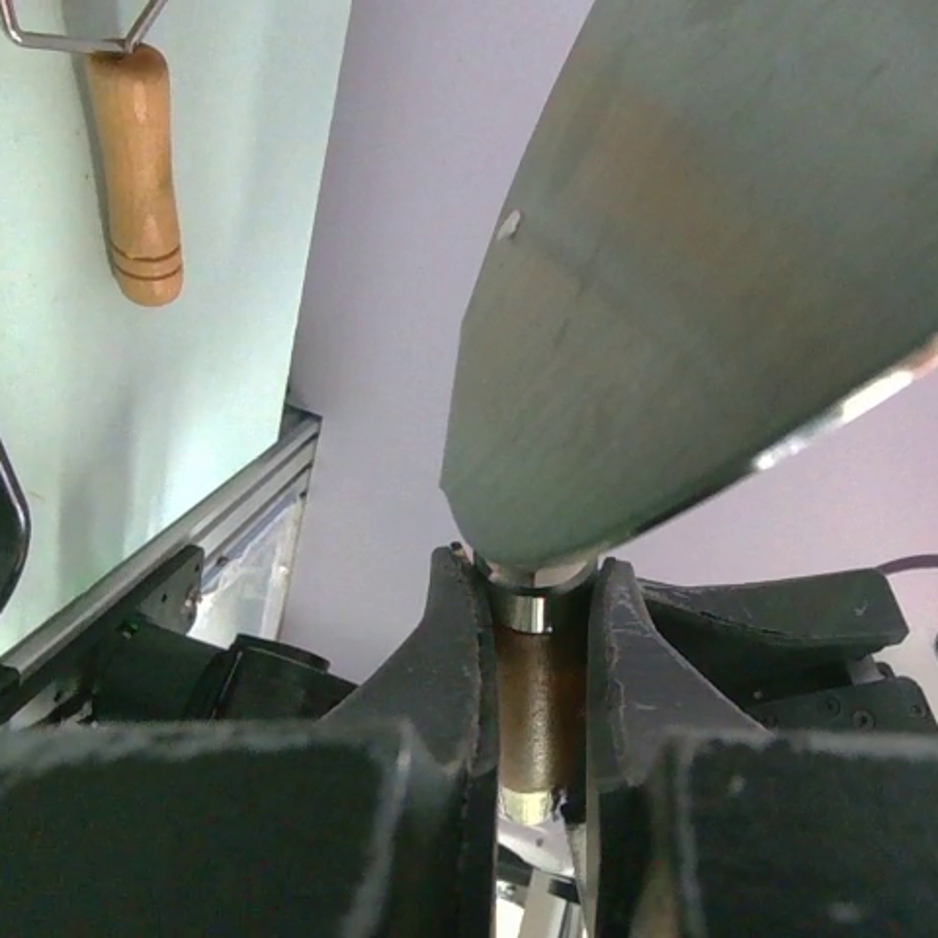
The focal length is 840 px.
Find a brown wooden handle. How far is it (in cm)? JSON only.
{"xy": [127, 77], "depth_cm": 31.2}
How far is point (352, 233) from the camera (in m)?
0.684
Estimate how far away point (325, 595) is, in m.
0.832
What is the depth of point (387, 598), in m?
0.823
